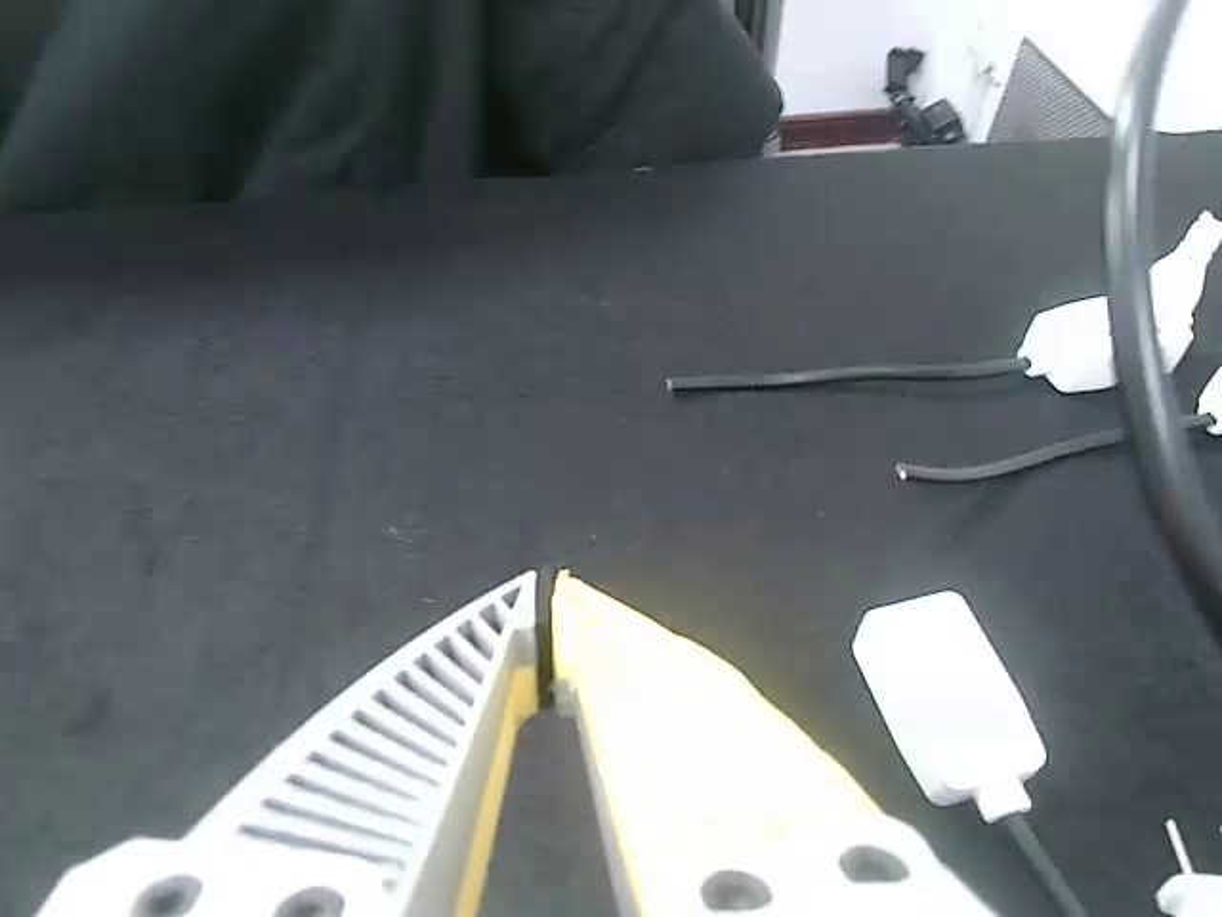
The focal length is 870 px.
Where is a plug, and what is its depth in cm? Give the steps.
Location: (951, 707)
Opposite edges: (895, 737), (1011, 679)
Size in pixels = sqrt((1011 - 895)^2 + (737 - 679)^2) = 130 px
Physical size ≈ 3.3 cm
Depth = focal length * physical size / size in pixels = 870 * 3.3 / 130 = 22.1 cm
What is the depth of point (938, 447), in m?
0.301
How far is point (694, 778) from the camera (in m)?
0.085
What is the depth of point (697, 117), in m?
0.432
